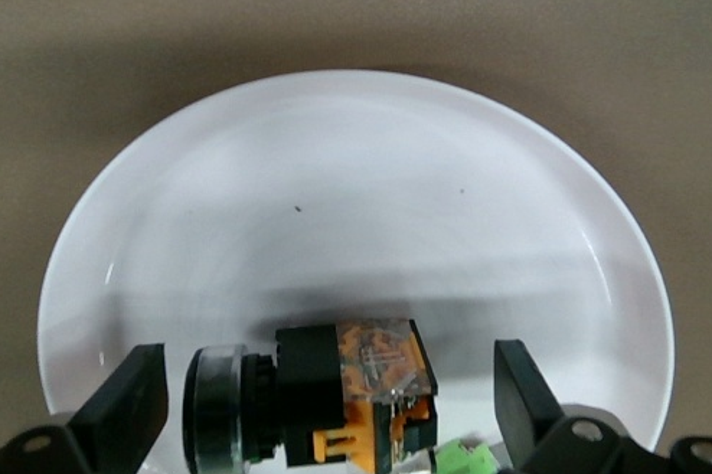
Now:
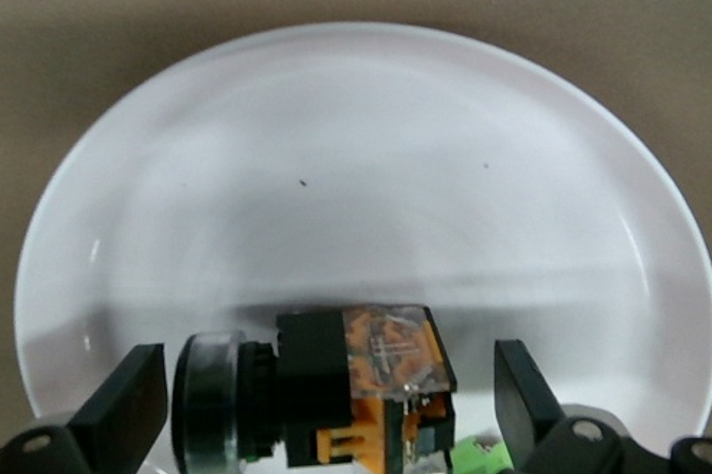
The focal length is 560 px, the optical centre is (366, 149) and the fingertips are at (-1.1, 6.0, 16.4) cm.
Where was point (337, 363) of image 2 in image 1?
[331, 372]
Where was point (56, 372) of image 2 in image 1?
[72, 370]
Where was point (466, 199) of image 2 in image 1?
[445, 219]
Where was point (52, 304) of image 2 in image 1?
[71, 310]
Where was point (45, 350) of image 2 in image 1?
[63, 351]
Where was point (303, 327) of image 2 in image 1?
[300, 340]
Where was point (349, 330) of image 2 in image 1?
[341, 342]
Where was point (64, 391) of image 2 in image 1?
[79, 390]
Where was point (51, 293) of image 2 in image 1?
[70, 302]
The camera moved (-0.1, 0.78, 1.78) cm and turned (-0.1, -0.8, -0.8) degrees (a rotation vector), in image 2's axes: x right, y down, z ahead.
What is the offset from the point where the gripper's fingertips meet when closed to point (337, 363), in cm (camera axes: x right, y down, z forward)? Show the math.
In image 1: (331, 372)
Lens distortion: small
Corrected for the turn = (331, 372) rotated by (0.1, 0.8, 0.8) degrees = (336, 370)
Parallax in y = 370 − 363 = 7 px, too small to triangulate
Depth ≈ 13.7 cm
Right of the camera = (x − centre x) × depth ÷ focal length = (337 − 366) × 13.7 ÷ 560 = -0.7 cm
Down from the camera = (y − centre y) × depth ÷ focal length = (363 − 149) × 13.7 ÷ 560 = 5.2 cm
From the fingertips = (right, down, depth) − fingertips = (-0.7, 5.2, 13.7) − (-1.1, 6.0, 16.4) = (0.4, -0.8, -2.7) cm
Between the fingers? maybe
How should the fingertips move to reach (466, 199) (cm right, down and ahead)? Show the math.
In image 1: (445, 219)
Lens distortion: small
Corrected for the turn = (445, 219) rotated by (0.1, 0.8, 0.8) degrees = (452, 219)
Parallax in y = 219 − 199 = 20 px
Pixels from centre = 219 − 149 = 70 px
Depth = (focal length × move down − pixels from centre × move ahead) ÷ parallax = (560 × 0.78 − 70 × 1.78) ÷ 20 = (436.8 − 124.6) ÷ 20 = 312.2 ÷ 20 = 15.6 cm
Right of the camera = (x − centre x) × depth ÷ focal length = (466 − 366) × 15.6 ÷ 560 = 2.8 cm
Down from the camera = (y − centre y) × depth ÷ focal length = (199 − 149) × 15.6 ÷ 560 = 1.4 cm
From the fingertips = (right, down, depth) − fingertips = (2.8, 1.4, 15.6) − (-1.1, 6.0, 16.4) = (3.9, -4.6, -0.8) cm
Between the fingers? no
